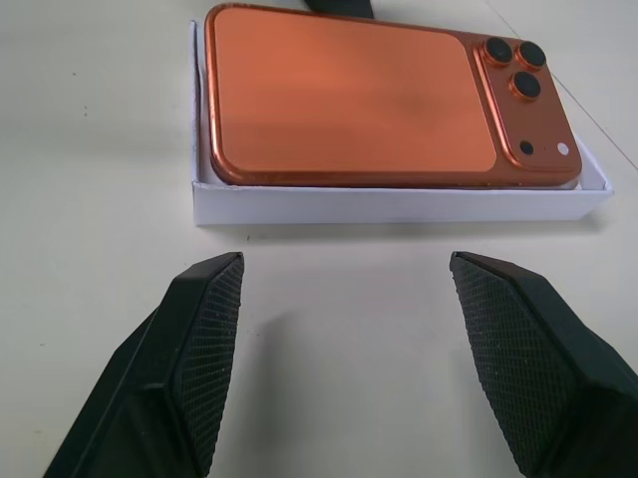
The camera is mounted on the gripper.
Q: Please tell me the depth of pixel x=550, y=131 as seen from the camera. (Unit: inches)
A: Maybe 6.8 in.
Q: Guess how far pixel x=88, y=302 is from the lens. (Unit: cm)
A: Looks like 11.4 cm.
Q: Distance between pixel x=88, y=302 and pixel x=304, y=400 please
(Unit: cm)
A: Roughly 6.9 cm.
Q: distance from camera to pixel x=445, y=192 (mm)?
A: It's about 145 mm away.
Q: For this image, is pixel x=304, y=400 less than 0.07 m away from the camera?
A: no
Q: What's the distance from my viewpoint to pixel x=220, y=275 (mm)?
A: The camera is 81 mm from pixel x=220, y=275.
